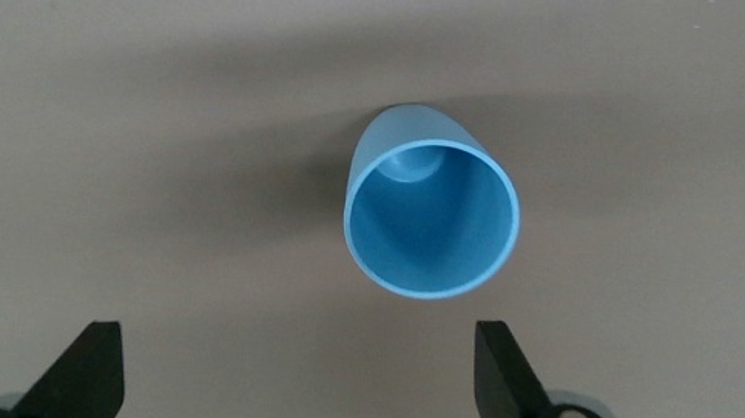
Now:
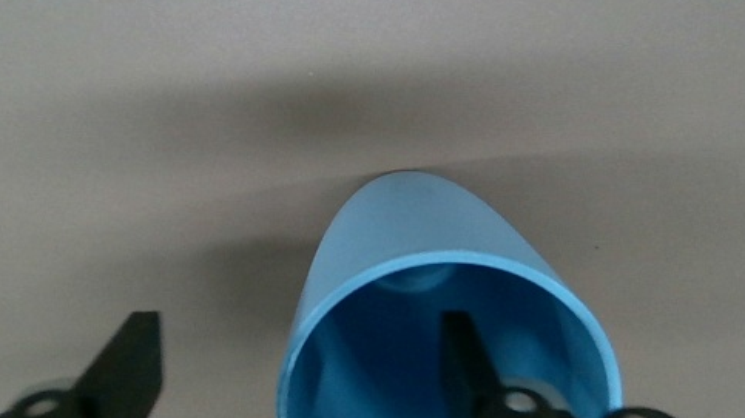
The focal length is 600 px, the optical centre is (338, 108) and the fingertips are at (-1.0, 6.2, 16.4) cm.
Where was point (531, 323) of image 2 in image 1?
[481, 183]
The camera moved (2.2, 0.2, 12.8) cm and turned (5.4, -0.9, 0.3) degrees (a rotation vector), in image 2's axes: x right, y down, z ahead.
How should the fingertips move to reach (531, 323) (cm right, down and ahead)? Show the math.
Match in image 1: (481, 183)
Lens distortion: small
Corrected for the turn = (481, 183) rotated by (-5.4, 0.9, -0.3) degrees = (494, 241)
Parallax in y = 241 - 323 = -82 px
Pixels from centre = 241 - 108 = 133 px
Depth = (focal length * move down - pixels from centre * move ahead) / parallax = (600 * 0.2 - 133 * 12.8) / (-82) = (120 - 1702.4) / (-82) = -1582.4 / (-82) = 19.3 cm
Right of the camera = (x - centre x) * depth / focal length = (531 - 338) * 19.3 / 600 = 6.2 cm
Down from the camera = (y - centre y) * depth / focal length = (323 - 108) * 19.3 / 600 = 6.9 cm
Offset = (right, down, depth) - fingertips = (6.2, 6.9, 19.3) - (-1.0, 6.2, 16.4) = (7.2, 0.7, 2.9) cm
Between the fingers? no
